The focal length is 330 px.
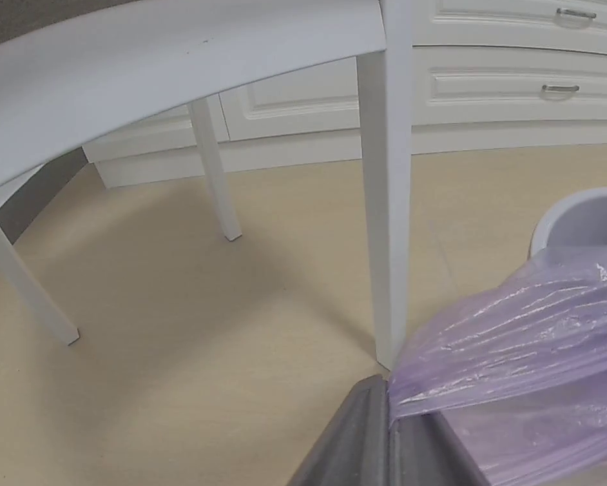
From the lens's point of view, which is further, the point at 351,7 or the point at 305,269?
the point at 305,269

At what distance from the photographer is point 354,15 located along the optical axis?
0.14m

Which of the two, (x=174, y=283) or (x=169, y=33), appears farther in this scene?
(x=174, y=283)

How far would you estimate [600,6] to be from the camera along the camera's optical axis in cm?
43.8

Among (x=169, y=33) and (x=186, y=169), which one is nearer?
(x=169, y=33)

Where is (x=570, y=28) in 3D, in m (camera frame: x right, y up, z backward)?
(0.568, 0.476, -0.488)

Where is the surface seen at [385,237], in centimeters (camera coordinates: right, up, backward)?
(6.1, 0.4, -24.8)

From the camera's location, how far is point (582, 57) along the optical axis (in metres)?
0.53

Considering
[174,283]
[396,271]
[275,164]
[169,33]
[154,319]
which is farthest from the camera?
[275,164]

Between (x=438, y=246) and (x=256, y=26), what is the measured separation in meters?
0.48

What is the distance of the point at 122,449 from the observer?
36.0 centimetres

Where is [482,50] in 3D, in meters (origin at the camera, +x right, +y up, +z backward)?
(0.365, 0.411, -0.565)

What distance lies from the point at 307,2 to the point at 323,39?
0.060 ft

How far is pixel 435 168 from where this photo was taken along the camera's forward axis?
0.70 m

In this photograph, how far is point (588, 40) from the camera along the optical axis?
0.49 m

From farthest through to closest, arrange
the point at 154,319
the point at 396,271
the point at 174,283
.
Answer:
the point at 174,283 > the point at 154,319 > the point at 396,271

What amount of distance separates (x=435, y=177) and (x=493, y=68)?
0.28 meters

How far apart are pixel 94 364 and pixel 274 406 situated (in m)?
0.29

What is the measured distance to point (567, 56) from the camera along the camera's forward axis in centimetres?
53.4

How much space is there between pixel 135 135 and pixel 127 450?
2.169ft

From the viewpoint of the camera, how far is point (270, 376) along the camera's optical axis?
40.7 cm

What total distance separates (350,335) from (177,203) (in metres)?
0.52

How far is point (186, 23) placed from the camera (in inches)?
3.97
